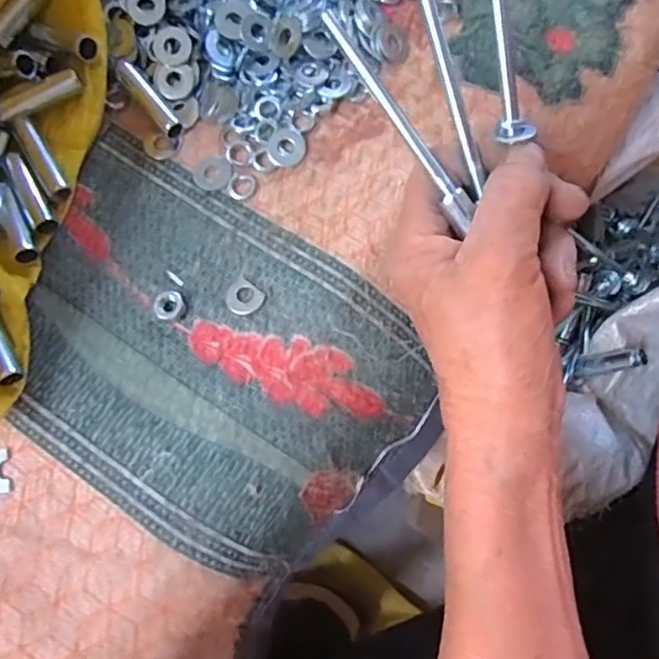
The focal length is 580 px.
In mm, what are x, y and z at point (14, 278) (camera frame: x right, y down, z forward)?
(-139, -22, 257)

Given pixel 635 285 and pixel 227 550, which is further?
pixel 635 285

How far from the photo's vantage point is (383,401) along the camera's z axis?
27.4 centimetres

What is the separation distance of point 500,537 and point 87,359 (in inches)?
7.37

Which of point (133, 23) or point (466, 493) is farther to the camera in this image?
point (133, 23)

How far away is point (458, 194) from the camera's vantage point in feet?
0.769

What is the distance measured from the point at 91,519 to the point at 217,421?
0.065m

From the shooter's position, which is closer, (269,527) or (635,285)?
(269,527)

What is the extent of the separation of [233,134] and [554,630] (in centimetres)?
25.3

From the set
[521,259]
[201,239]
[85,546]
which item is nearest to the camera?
[521,259]

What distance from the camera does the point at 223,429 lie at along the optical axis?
250 mm

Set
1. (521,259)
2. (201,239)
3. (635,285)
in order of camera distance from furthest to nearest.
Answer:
(635,285)
(201,239)
(521,259)

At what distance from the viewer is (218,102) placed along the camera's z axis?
0.291 meters

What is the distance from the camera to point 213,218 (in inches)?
10.97

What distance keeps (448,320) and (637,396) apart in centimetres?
25.1

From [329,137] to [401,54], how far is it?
0.187ft

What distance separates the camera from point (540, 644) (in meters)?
0.209

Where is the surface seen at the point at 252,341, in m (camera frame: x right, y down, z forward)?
(-0.034, 0.005, 0.260)

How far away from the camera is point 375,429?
0.279 m

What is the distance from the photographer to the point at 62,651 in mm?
228

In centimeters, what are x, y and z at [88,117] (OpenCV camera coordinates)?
(-11.6, -10.2, 28.1)

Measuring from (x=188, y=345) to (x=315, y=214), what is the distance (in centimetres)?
8.4

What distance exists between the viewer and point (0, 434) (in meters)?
0.251
